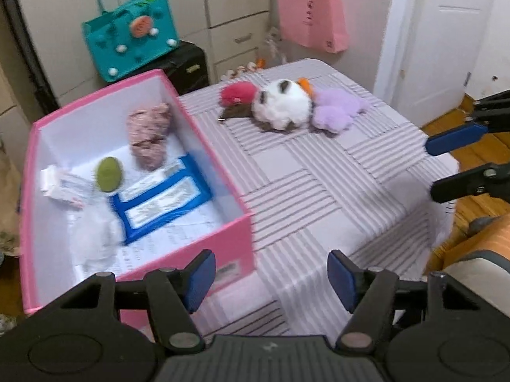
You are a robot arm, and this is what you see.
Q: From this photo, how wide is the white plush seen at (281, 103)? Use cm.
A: 8.8 centimeters
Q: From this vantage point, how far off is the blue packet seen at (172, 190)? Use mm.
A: 345 millimeters
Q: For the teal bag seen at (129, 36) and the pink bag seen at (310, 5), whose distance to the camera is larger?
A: the pink bag
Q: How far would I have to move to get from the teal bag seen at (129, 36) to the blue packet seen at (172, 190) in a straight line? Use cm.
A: 70.5 centimeters
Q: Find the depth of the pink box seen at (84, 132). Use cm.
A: 36.3 centimeters
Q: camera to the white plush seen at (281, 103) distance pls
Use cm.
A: 39.9 centimeters
